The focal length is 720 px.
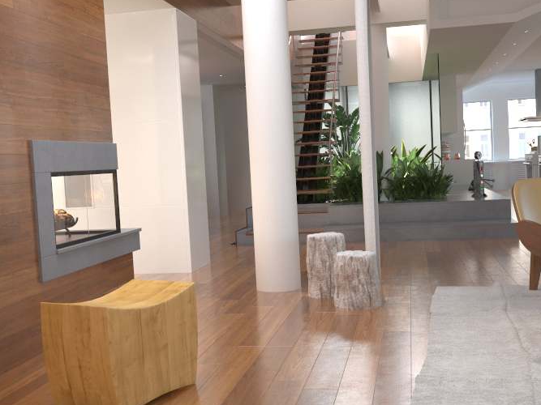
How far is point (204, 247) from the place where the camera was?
21.9 feet

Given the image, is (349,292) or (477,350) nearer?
(477,350)

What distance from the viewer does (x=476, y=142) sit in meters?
17.4

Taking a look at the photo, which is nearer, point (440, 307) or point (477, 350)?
point (477, 350)

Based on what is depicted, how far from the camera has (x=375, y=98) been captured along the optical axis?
9.03 m

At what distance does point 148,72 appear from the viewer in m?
6.22

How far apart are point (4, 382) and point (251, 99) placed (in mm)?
2658

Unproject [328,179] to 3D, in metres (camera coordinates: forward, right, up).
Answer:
(10.07, 0.81, 0.32)

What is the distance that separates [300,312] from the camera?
14.4ft

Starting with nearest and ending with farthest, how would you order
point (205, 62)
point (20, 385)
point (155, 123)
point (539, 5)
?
point (20, 385) < point (155, 123) < point (539, 5) < point (205, 62)

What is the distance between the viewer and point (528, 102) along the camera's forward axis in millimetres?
17155

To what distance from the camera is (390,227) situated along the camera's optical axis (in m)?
7.88

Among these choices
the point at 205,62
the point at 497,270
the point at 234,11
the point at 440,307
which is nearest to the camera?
the point at 440,307

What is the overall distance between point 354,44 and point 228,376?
429 inches

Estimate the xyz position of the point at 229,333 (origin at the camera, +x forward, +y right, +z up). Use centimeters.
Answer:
(392, -23, -72)

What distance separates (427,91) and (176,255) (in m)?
8.17

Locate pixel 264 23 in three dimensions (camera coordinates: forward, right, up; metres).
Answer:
(5.00, -0.04, 1.24)

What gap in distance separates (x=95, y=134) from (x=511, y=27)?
5298mm

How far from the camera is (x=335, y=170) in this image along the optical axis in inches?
449

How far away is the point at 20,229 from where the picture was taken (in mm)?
3553

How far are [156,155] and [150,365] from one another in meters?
3.66

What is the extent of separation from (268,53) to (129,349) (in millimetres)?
2871

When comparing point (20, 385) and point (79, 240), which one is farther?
point (79, 240)
